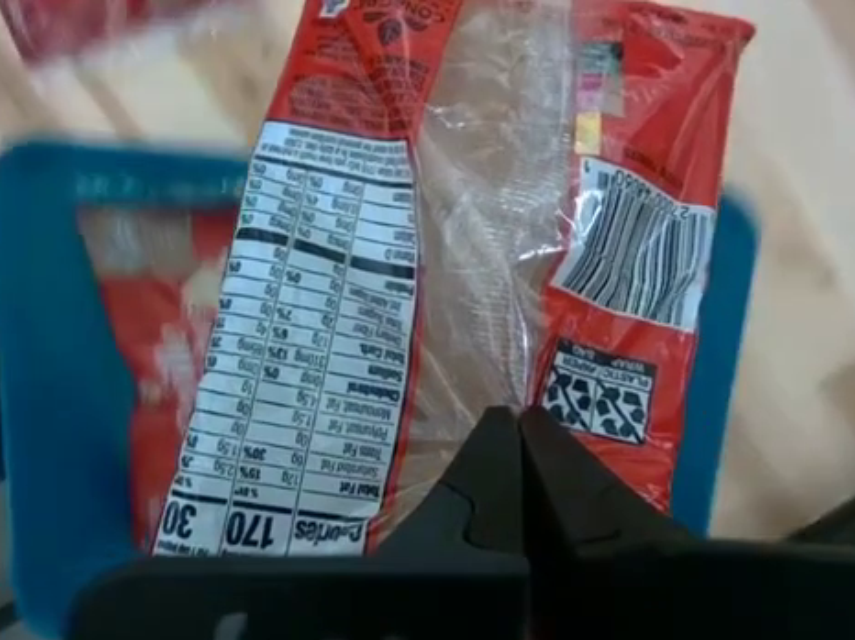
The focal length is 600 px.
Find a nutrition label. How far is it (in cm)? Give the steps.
Location: (277, 492)
Edge pixels: (214, 330), (408, 379)
Apparent size = √((408 − 214)² + (379 − 330)²) = 200 px
Actual size ≈ 4.4 cm
Distance from the camera = focal length × actual size / apparent size = 600 × 4.4 / 200 = 13.2 cm
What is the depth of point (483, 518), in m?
0.066
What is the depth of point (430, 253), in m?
0.136
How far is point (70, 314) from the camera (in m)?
0.234
